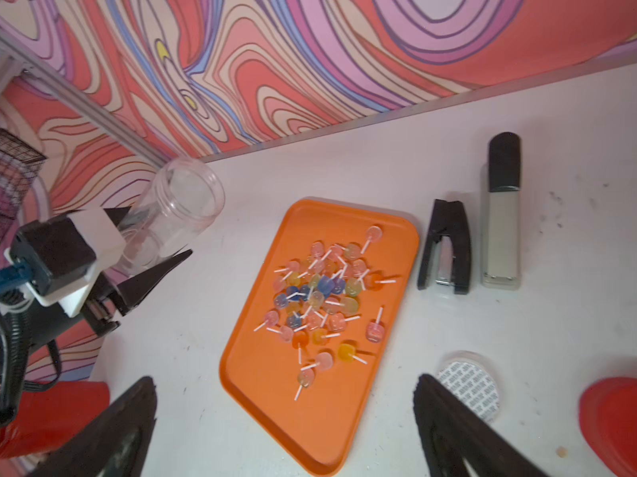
<question>Along the viewing direction, how far away is pixel (x=360, y=277), in millimeters? Number only.</question>
<answer>368</answer>
<question>If I'm looking through this camera, how far away is pixel (x=552, y=425), in millimeters? Number only.</question>
<answer>256</answer>
<question>How far into the scene is pixel (x=479, y=391), counting from the camera, in millimeters? Number only.</question>
<answer>282</answer>
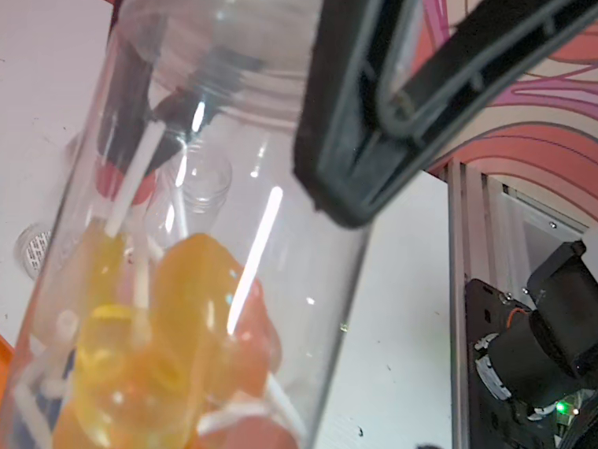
<question>Along the viewing direction, how far away is pixel (x=353, y=386), in millimeters? Number only.</question>
<answer>475</answer>
<question>If I'm looking through this camera, how far away is pixel (x=418, y=357), in millimeters? Number only.</question>
<answer>533</answer>
<question>How far into the scene is pixel (x=366, y=45), counting from the camera, in millimeters? Number only.</question>
<answer>74</answer>
